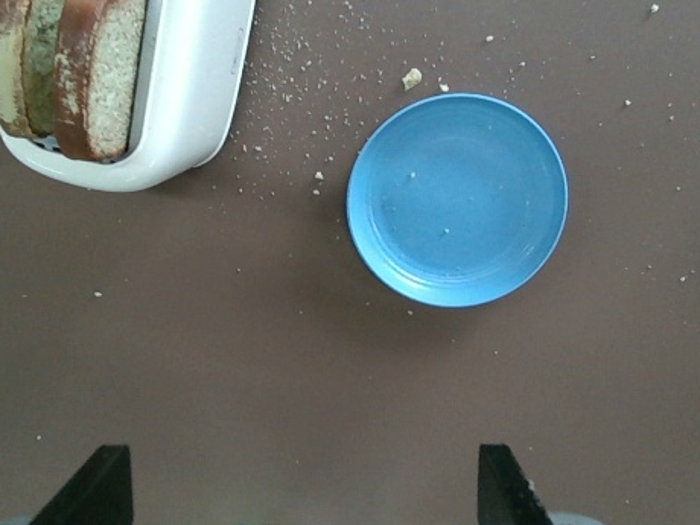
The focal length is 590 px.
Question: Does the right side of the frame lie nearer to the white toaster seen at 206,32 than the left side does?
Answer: No.

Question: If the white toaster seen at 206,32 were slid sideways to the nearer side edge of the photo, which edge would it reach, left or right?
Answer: Left.

